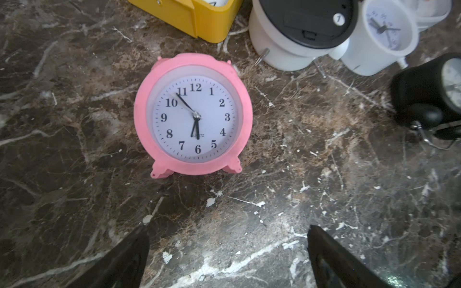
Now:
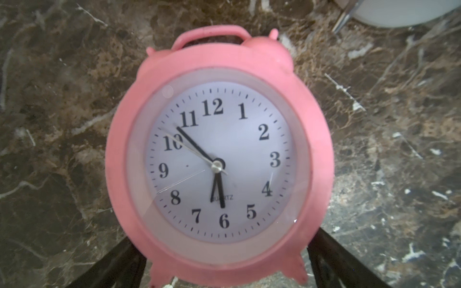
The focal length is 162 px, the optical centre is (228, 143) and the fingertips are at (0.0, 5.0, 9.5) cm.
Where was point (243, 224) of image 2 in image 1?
[209, 151]
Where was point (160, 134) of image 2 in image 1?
[164, 97]
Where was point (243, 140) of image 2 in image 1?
[211, 105]
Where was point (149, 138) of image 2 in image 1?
[157, 99]
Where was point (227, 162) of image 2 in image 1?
[202, 116]
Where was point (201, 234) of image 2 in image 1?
[183, 157]
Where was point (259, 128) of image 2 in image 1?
[219, 100]
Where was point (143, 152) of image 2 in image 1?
[153, 106]
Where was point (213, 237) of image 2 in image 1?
[190, 159]
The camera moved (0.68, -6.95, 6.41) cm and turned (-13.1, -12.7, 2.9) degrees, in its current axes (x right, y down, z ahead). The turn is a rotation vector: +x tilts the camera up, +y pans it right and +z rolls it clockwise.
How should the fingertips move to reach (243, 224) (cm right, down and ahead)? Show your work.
Same point in image 1: (209, 151)
Lens distortion: small
Without the rotation = (209, 151) rotated by (13.1, 12.7, -2.9) degrees = (245, 114)
Disparity in y = 114 - 224 = -110 px
Pixels from centre = 114 - 143 = -29 px
Depth = (focal length * move down - pixels from centre * move ahead) / disparity = (162 * (-6.95) - (-29) * 6.41) / (-110) = (-1125.9 - (-185.89)) / (-110) = -940.01 / (-110) = 8.5 cm
Right of the camera ~ 0.8 cm
Down from the camera ~ 4.0 cm
From the fingertips = (right, down, depth) - fingertips = (0.8, 4.0, 8.5) - (0.0, 5.0, 9.5) = (0.8, -1.0, -1.0) cm
Between the fingers? maybe
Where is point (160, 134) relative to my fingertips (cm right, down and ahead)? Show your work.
Same point in image 1: (164, 97)
Lens distortion: small
Without the rotation = (164, 97) rotated by (13.1, 12.7, -2.9) degrees = (196, 61)
Disparity in y = 61 - 134 = -73 px
Pixels from centre = 61 - 143 = -82 px
Depth = (focal length * move down - pixels from centre * move ahead) / disparity = (162 * (-6.95) - (-82) * 6.41) / (-73) = (-1125.9 - (-525.62)) / (-73) = -600.28 / (-73) = 8.2 cm
Right of the camera = (x - centre x) * depth / focal length = (160 - 228) * 8.2 / 162 = -3.4 cm
Down from the camera = (y - centre y) * depth / focal length = (134 - 143) * 8.2 / 162 = -0.5 cm
From the fingertips = (right, down, depth) - fingertips = (-3.4, -0.5, 8.2) - (0.0, 5.0, 9.5) = (-3.4, -5.5, -1.3) cm
Between the fingers? no
